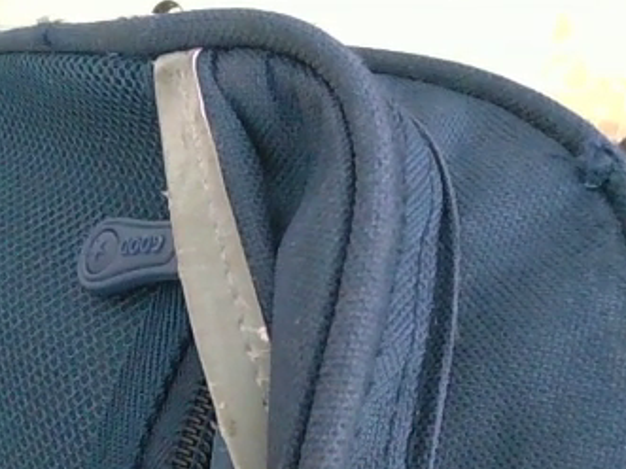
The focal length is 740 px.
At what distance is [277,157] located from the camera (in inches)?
4.65

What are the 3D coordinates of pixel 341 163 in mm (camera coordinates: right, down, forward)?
(4, -9, 100)

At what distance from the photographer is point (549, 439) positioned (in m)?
0.111

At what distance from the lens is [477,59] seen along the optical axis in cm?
50.2

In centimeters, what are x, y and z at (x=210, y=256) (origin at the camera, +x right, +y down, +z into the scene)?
(-1.6, 0.3, 11.4)

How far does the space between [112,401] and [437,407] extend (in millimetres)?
59

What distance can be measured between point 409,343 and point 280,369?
0.88 inches

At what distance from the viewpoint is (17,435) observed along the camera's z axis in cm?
13.5

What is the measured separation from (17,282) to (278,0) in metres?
0.356

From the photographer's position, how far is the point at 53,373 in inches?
5.34

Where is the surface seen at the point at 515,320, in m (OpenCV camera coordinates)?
(0.033, 0.014, 0.121)

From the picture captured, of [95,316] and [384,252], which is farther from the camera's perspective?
[95,316]

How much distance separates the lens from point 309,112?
0.110 m

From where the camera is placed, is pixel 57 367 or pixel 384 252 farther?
pixel 57 367

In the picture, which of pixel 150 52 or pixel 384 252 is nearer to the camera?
pixel 384 252

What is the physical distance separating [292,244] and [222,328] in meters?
0.016

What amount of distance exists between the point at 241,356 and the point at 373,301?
0.089 feet

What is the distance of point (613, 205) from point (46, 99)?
107 millimetres

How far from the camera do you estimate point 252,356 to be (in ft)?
0.345

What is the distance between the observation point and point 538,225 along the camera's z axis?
0.128 metres

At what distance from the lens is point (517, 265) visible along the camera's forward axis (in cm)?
12.5
